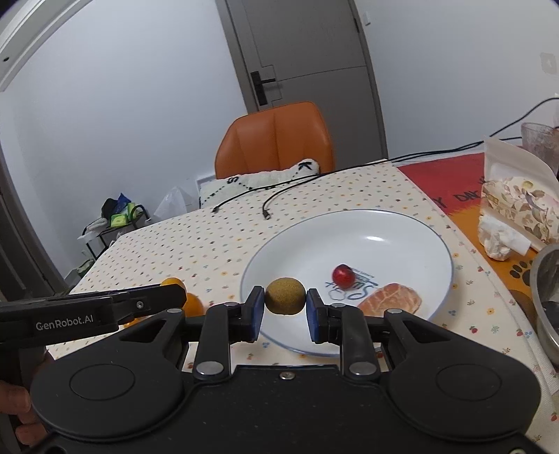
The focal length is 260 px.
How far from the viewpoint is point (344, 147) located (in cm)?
171.3

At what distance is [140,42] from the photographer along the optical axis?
1.24 m

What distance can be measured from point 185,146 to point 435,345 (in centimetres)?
186.7

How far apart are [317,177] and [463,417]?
56.3 cm

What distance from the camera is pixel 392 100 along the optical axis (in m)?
1.35

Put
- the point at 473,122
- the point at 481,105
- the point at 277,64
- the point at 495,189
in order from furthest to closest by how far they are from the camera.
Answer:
the point at 277,64
the point at 473,122
the point at 481,105
the point at 495,189

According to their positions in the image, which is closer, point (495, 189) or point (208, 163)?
point (495, 189)

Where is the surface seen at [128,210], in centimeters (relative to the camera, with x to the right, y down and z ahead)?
(-119.5, -15.3, 169.7)

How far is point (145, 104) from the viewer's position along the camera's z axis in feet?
4.84

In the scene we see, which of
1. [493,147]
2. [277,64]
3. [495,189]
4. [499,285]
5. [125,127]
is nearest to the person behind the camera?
[499,285]

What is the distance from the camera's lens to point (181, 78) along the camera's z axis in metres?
1.42

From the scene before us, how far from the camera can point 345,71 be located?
4.772ft

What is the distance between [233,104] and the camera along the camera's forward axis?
154.9 cm

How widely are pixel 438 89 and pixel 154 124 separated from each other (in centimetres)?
173.0

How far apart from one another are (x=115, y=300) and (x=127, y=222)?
189.4 cm

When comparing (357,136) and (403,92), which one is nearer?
(403,92)

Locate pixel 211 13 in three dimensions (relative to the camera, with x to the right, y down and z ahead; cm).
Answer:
(-49.9, -141.8, 121.0)

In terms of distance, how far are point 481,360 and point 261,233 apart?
1.242 feet

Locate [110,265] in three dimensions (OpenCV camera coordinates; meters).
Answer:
(-0.379, 0.076, 0.463)

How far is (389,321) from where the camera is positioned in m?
0.08

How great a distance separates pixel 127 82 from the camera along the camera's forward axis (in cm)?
137.5

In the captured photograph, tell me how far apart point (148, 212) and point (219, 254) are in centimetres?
179.4
